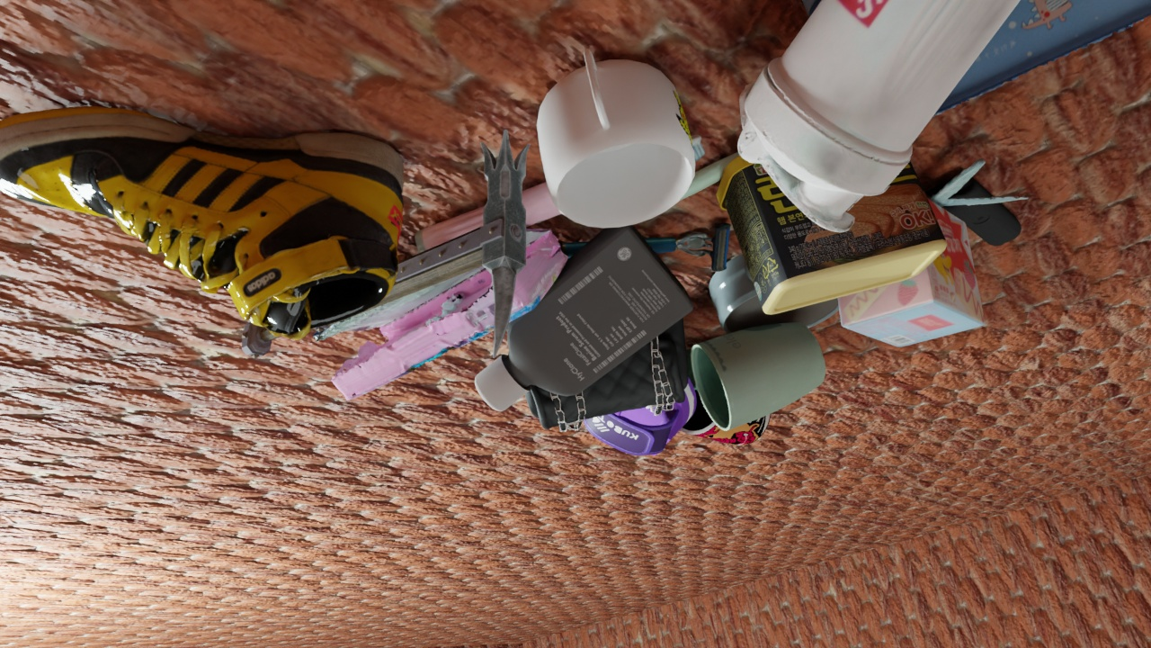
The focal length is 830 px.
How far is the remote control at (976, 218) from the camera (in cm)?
72.2
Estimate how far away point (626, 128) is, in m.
0.477
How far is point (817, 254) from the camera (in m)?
0.557
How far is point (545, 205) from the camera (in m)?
0.583
